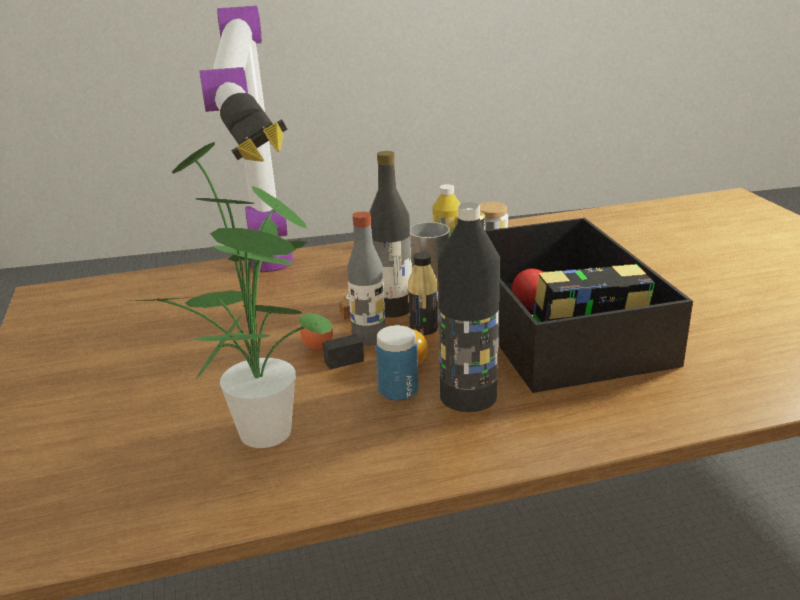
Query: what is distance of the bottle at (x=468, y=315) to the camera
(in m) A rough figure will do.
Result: 1.1
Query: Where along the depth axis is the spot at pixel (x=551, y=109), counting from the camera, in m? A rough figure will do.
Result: 3.8
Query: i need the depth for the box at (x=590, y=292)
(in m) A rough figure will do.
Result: 1.2
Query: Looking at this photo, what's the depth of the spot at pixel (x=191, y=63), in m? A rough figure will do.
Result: 3.4
